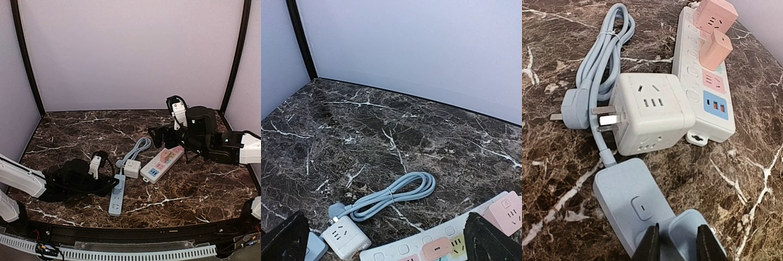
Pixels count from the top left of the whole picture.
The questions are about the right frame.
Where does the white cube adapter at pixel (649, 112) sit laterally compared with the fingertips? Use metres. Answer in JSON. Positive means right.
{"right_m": -0.022}
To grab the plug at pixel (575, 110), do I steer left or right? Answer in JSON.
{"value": "left"}
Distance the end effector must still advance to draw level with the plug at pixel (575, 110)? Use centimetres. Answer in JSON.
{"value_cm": 7.7}
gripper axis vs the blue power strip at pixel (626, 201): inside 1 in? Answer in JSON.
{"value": false}
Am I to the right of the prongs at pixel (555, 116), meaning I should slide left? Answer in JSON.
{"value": true}
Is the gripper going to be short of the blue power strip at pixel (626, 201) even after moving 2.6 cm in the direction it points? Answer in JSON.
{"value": true}
